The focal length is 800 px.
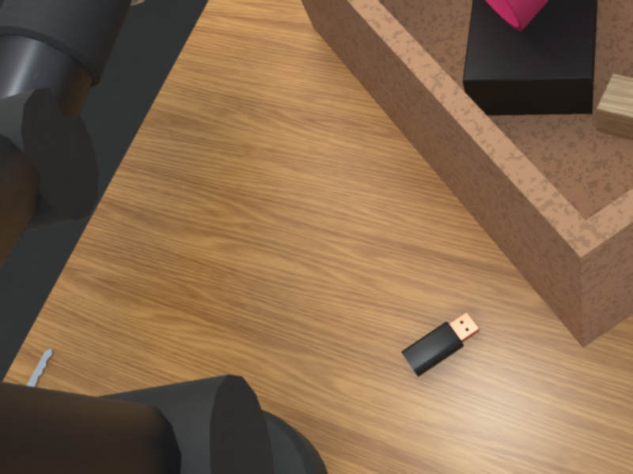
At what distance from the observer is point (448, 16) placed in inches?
21.49

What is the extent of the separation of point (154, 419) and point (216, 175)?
266 millimetres

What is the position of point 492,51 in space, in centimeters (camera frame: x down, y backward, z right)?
(-11.1, -47.6, 10.5)

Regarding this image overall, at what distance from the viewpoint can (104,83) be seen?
1.951 m

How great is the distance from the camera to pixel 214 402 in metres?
0.322

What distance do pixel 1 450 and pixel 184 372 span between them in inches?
11.14

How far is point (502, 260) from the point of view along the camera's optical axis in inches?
18.18

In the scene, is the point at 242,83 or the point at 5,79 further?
the point at 242,83

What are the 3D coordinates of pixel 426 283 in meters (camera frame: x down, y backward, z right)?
(0.027, -0.470, 0.064)

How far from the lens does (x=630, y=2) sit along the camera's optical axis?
508 millimetres

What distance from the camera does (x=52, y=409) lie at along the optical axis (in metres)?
0.245

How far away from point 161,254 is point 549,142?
26.0 cm

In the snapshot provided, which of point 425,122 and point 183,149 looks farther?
point 183,149

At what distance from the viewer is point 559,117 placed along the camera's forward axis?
0.487 metres

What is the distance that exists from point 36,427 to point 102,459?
0.109 ft

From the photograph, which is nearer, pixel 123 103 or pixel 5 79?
pixel 5 79

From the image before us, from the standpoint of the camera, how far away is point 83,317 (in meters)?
0.532

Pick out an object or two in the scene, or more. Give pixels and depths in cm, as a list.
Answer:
- plug (439,344): 44.2 cm
